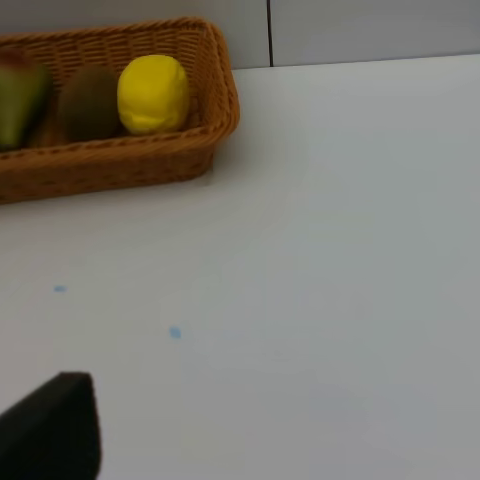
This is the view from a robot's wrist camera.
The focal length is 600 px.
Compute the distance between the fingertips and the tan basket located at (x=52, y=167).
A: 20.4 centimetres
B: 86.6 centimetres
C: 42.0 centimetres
C

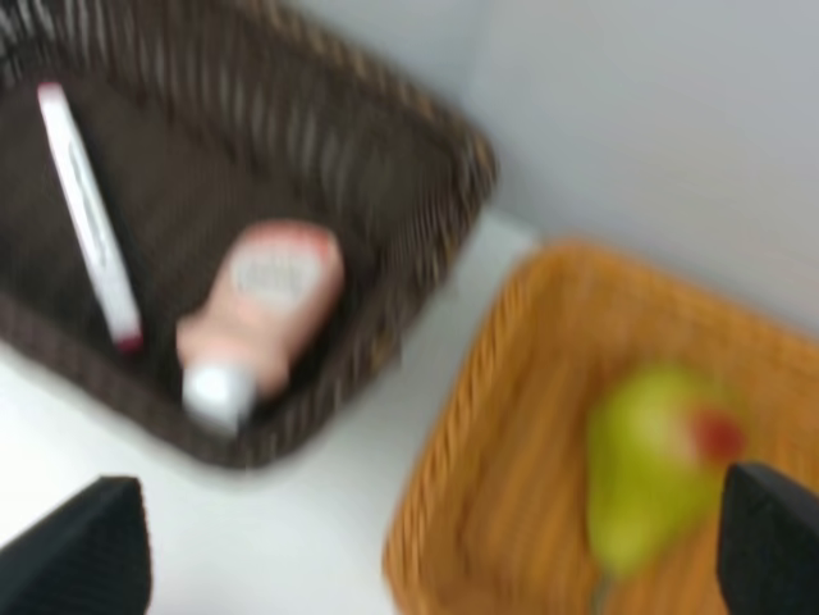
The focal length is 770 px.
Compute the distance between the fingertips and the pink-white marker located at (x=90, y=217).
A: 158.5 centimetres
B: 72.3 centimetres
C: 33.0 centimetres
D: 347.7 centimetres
C

